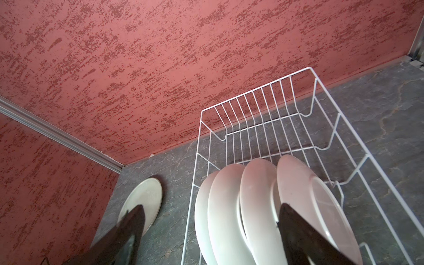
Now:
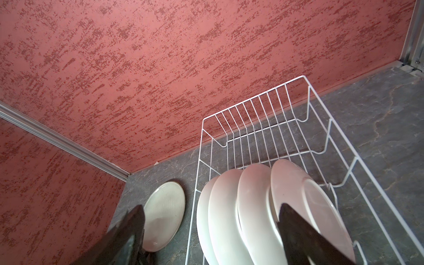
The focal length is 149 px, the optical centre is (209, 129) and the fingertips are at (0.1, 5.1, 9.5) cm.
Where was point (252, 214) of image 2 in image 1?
[255, 212]
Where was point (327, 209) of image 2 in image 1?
[333, 208]
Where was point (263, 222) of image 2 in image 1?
[267, 221]
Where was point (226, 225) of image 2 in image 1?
[227, 222]
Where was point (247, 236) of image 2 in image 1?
[250, 235]
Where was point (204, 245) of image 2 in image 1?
[202, 243]
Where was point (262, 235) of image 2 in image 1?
[265, 234]
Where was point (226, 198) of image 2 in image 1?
[227, 194]
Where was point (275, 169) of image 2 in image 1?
[281, 165]
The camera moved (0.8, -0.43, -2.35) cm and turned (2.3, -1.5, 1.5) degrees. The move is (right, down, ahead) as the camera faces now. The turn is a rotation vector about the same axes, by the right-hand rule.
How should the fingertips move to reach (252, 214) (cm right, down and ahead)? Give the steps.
In image 1: (255, 212)
Lens distortion: small
With the camera's turn undone = (255, 212) rotated by (-2.3, 1.5, -1.5) degrees = (263, 219)
Shift in x = 263 - 252 = 11 px
Pixels from centre = 263 - 209 = 54 px
Depth = (focal length * move right - pixels from centre * move ahead) / shift = (149 * 0.8 - 54 * (-2.35)) / 11 = (119.2 - (-126.9)) / 11 = 246.1 / 11 = 22.4 cm
Right of the camera: about 6.4 cm
Down from the camera: about 11.9 cm
From the fingertips = (right, down, depth) - fingertips = (6.4, 11.9, 22.4) - (0.1, 5.1, 9.5) = (6.3, 6.8, 12.9) cm
If I closed now, would that point be between the fingertips? no
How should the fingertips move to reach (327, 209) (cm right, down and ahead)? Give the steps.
In image 1: (333, 208)
Lens distortion: small
With the camera's turn undone = (333, 208) rotated by (-2.3, 1.5, -1.5) degrees = (345, 214)
Shift in x = 345 - 327 = 18 px
Pixels from centre = 345 - 209 = 136 px
Depth = (focal length * move right - pixels from centre * move ahead) / shift = (149 * 0.8 - 136 * (-2.35)) / 18 = (119.2 - (-319.6)) / 18 = 438.8 / 18 = 24.4 cm
Right of the camera: about 19.4 cm
Down from the camera: about 12.2 cm
From the fingertips = (right, down, depth) - fingertips = (19.4, 12.2, 24.4) - (0.1, 5.1, 9.5) = (19.3, 7.1, 14.9) cm
If I closed now, would that point be between the fingertips? no
